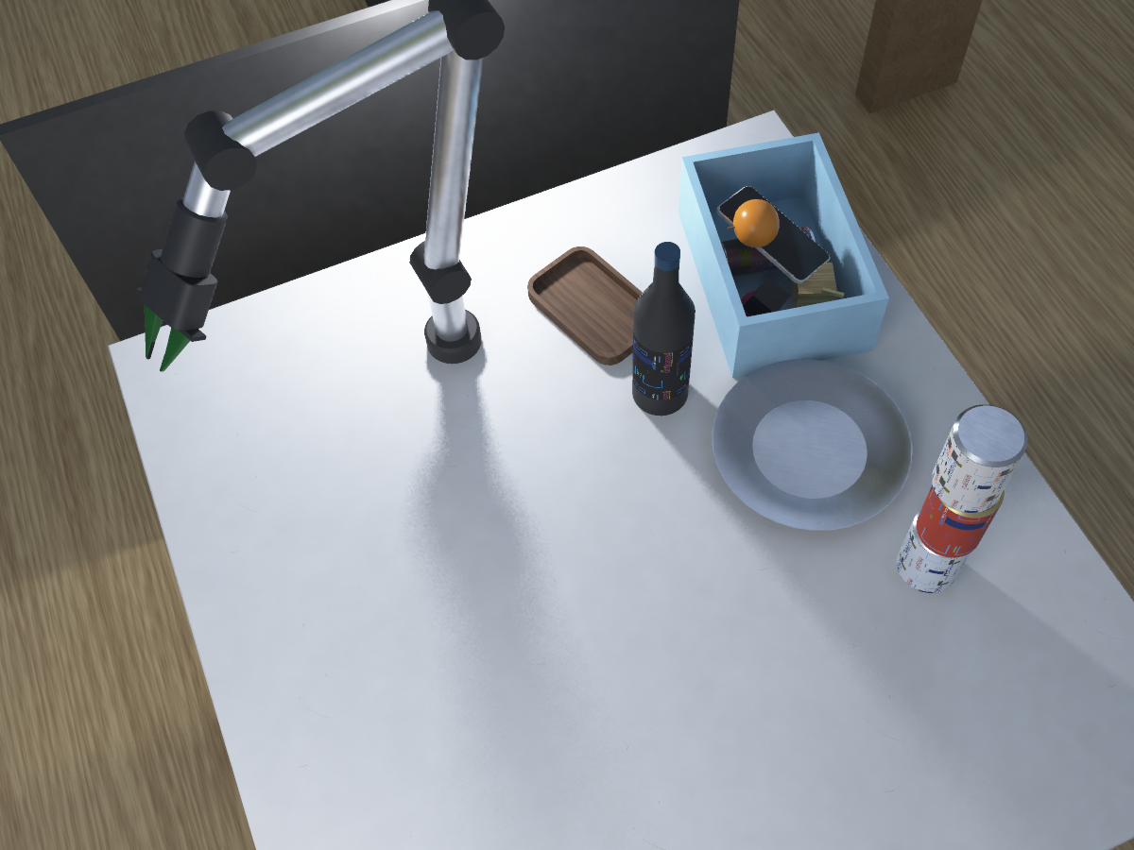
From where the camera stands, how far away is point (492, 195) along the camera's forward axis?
82.01 inches

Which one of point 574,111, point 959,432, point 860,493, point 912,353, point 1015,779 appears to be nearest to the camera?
point 959,432

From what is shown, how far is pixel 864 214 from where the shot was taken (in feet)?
9.483

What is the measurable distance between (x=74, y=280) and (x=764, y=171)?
70.29 inches

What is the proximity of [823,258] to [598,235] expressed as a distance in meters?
0.331

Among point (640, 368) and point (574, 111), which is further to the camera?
point (574, 111)

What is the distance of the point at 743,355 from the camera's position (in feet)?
5.444

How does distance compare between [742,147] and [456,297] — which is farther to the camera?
[742,147]

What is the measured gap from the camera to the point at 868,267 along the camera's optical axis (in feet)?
5.381

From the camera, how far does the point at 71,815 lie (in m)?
2.240

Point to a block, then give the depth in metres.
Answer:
(766, 298), 1.649 metres

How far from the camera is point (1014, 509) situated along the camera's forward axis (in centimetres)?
158.4

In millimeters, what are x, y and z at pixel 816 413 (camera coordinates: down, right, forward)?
(-16, 334, 1663)

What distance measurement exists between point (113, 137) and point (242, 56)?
0.206 meters

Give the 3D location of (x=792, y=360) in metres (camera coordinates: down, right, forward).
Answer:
(-0.088, 0.305, 1.686)

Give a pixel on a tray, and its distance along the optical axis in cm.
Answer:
(588, 303), 177.1 cm

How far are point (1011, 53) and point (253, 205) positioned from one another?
2123mm

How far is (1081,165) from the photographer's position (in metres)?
2.944

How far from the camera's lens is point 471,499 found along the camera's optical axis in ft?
5.313
